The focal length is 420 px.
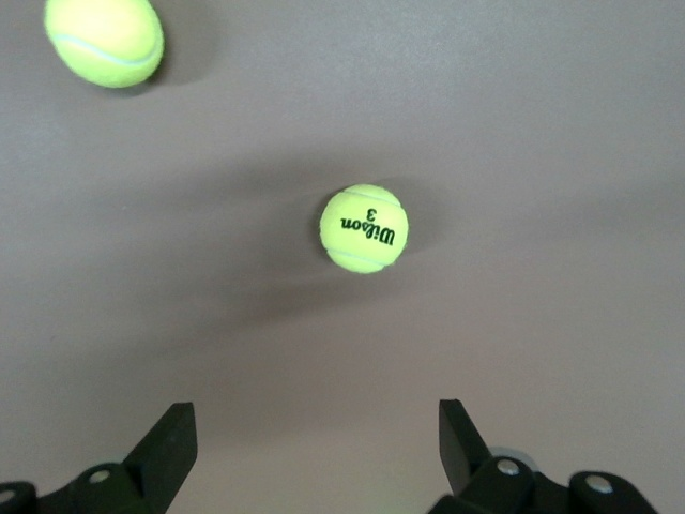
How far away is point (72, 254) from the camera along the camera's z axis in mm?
361

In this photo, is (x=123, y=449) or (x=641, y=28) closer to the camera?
(x=641, y=28)

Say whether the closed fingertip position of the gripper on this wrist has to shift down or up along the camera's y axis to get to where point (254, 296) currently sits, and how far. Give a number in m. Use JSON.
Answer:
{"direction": "up", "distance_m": 0.026}

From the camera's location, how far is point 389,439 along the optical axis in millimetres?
436

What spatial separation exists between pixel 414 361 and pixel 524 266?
0.448ft

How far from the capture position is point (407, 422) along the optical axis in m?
0.429

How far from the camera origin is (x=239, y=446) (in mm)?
435

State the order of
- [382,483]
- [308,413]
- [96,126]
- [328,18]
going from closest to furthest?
1. [328,18]
2. [96,126]
3. [308,413]
4. [382,483]

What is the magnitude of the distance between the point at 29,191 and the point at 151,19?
18.4cm

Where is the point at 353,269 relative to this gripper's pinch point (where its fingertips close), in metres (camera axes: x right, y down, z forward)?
(0.018, -0.052, 0.155)

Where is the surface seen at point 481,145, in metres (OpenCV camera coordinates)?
(0.111, -0.093, 0.336)

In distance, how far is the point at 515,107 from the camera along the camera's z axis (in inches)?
12.86

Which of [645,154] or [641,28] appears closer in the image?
[641,28]

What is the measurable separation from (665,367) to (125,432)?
1.816 ft

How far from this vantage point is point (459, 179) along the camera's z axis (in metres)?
0.346

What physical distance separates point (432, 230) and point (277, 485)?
327 mm

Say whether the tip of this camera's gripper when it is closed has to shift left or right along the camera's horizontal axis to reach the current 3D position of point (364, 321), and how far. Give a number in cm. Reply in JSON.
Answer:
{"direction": "right", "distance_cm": 2.9}

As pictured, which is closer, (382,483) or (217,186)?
(217,186)

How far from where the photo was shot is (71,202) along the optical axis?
13.61 inches

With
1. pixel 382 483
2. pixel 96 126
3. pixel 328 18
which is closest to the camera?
pixel 328 18

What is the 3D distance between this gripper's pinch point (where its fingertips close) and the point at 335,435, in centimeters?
29.6

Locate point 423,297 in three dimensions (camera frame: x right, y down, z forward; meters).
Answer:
(0.072, 0.035, 0.381)

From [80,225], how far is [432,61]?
1.051 ft

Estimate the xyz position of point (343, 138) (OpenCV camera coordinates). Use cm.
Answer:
(-0.2, -9.7, 33.3)

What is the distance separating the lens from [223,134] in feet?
1.082

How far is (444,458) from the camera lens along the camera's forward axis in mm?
140

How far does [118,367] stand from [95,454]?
11.6cm
